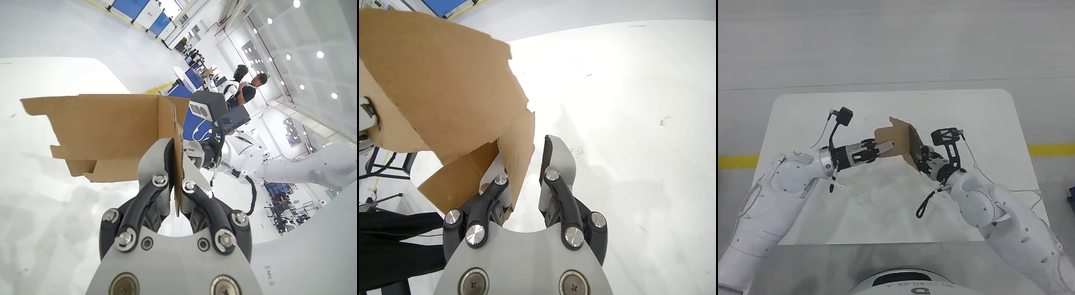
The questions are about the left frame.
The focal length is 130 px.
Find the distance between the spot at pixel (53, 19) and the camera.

Close to 145.8 cm.

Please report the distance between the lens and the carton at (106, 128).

The depth is 16.1 cm.

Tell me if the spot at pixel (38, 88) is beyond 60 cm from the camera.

No.

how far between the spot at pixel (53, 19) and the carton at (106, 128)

I'd say 252.3 cm.

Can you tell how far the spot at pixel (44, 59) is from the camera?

About 33.5 cm from the camera.

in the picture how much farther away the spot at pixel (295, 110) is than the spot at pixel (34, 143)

The gap is 576.3 cm.

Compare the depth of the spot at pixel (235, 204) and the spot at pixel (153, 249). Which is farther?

I think the spot at pixel (235, 204).

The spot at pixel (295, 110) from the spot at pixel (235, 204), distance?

Best guess: 601.9 cm.

